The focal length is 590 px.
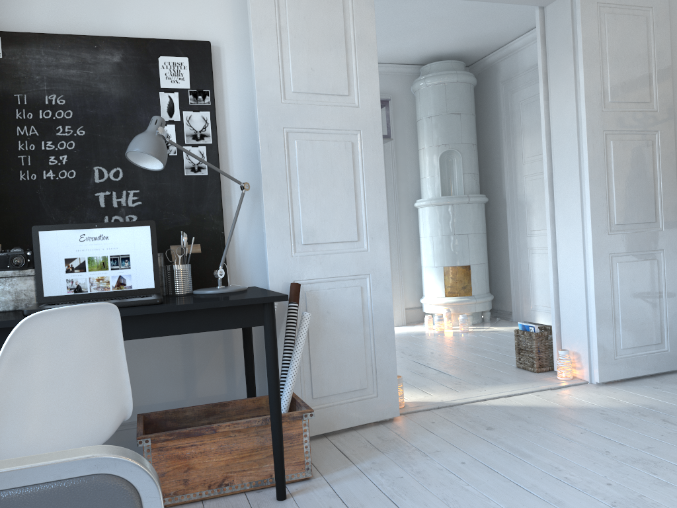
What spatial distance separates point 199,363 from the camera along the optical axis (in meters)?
2.78

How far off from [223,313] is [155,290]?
0.41 m

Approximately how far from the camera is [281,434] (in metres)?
2.16

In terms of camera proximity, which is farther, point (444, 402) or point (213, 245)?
point (444, 402)

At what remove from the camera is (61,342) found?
1.40 meters

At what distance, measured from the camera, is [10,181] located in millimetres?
2466

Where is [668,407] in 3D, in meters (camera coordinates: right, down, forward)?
(1.66, 0.72, 2.95)

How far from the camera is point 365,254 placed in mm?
2937

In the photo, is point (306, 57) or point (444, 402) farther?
point (444, 402)

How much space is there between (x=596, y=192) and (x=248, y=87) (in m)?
2.06

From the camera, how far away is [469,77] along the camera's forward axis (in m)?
6.00

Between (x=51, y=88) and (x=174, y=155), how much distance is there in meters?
0.57

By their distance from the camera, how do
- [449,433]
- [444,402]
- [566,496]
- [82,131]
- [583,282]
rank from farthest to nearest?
[583,282] > [444,402] > [449,433] > [82,131] > [566,496]

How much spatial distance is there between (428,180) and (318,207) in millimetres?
3513

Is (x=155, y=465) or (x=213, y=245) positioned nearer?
(x=155, y=465)

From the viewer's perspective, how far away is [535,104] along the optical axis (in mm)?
5594

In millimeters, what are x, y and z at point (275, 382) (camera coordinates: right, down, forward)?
(-231, 431, 2144)

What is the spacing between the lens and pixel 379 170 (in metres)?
2.97

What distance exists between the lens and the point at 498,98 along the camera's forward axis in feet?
20.5

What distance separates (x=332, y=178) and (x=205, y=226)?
65 centimetres

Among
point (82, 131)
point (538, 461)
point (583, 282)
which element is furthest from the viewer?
point (583, 282)

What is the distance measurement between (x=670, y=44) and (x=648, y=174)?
0.81m

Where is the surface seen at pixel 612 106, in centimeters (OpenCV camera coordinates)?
(161, -93, 344)
